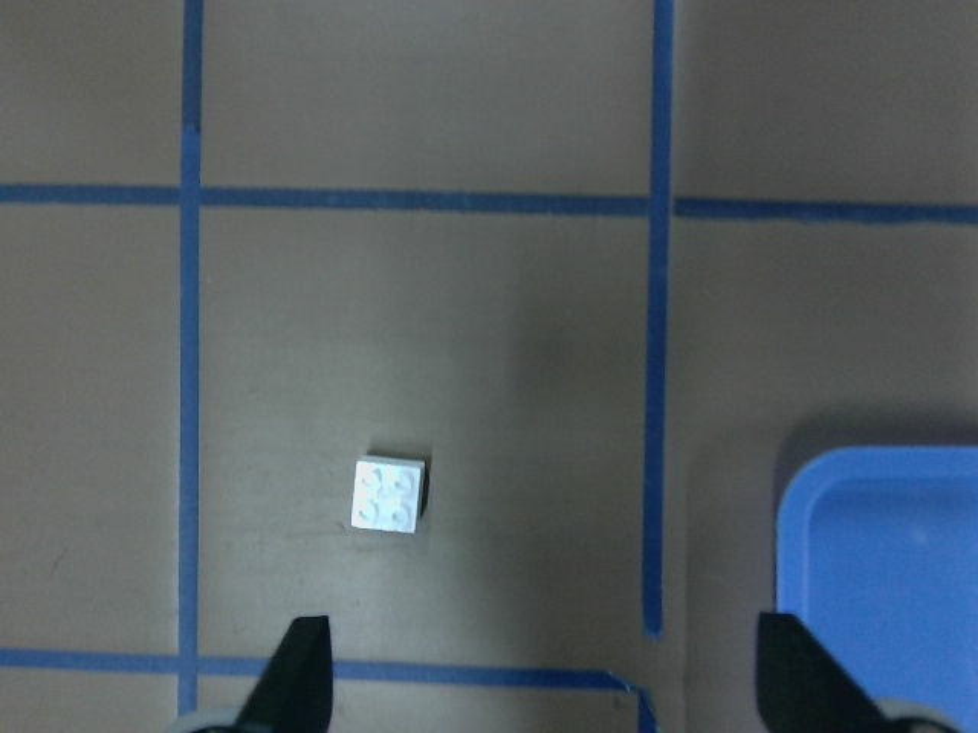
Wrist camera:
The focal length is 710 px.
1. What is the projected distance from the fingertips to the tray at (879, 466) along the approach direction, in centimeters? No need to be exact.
The tray at (879, 466): 17 cm.
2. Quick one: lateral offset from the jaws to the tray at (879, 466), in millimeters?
About 164 mm right, I think.
